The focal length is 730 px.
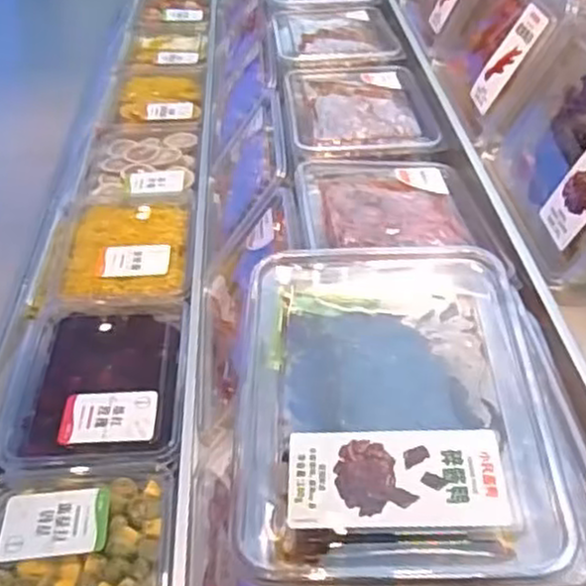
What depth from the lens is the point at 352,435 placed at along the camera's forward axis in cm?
36.3

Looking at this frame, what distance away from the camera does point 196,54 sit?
1318 millimetres

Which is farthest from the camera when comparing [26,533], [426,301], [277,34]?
[277,34]

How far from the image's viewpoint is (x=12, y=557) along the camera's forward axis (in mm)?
544

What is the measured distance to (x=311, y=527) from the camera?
0.333m

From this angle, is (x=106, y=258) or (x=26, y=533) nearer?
(x=26, y=533)

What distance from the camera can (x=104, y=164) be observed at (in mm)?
1025

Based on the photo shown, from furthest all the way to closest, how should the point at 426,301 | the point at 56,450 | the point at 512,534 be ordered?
1. the point at 56,450
2. the point at 426,301
3. the point at 512,534

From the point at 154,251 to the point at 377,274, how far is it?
43.1 cm

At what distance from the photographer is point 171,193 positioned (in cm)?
96.8

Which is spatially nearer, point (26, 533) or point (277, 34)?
point (26, 533)

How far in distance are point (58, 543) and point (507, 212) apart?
17.09 inches

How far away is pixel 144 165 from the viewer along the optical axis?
3.380ft

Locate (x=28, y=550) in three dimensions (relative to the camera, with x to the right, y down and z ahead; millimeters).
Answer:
(-196, 191, 548)

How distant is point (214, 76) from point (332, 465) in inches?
36.02

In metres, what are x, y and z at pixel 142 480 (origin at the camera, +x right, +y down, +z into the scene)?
(-0.123, 0.152, 0.600)

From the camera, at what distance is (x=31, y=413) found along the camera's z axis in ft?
2.183

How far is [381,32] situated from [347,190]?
1.251 ft

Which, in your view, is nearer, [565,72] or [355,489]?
[355,489]

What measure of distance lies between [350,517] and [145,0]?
1.483m

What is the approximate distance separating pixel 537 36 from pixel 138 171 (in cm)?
57.0

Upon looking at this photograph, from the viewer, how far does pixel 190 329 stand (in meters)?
0.709

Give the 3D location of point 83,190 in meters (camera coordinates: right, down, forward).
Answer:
(-0.278, -0.136, 0.968)
